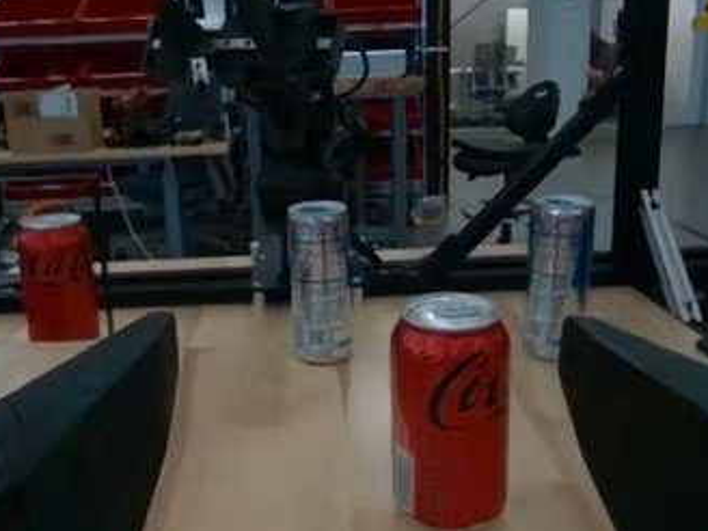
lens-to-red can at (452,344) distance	35.8cm
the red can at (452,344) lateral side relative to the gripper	right
